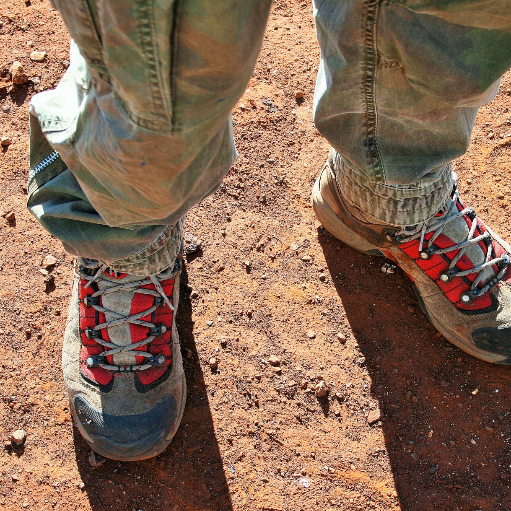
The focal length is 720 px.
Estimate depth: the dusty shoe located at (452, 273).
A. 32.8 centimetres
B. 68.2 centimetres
B
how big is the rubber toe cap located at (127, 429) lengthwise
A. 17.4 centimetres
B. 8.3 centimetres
B
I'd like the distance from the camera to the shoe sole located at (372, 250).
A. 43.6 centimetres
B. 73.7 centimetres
B
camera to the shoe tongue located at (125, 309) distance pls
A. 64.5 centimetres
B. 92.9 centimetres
A
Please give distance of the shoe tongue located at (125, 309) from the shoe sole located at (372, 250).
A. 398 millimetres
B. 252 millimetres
B
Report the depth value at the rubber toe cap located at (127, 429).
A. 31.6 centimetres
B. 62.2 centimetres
B
